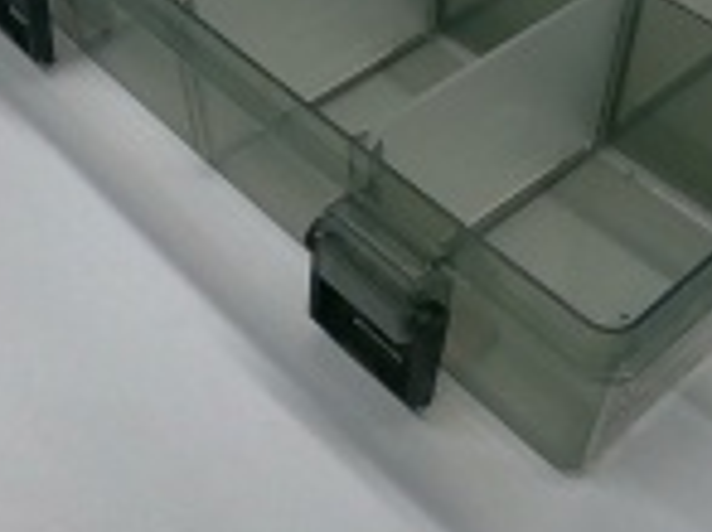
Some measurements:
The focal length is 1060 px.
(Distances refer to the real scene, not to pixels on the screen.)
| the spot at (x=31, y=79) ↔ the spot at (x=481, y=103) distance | 108 millimeters |
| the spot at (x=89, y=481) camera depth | 169 millimeters |
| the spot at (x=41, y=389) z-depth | 181 millimeters |
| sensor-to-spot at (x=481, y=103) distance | 176 millimeters |
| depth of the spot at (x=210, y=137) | 205 millimeters |
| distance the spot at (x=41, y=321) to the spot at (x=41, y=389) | 15 millimeters |
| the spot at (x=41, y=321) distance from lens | 190 millimeters |
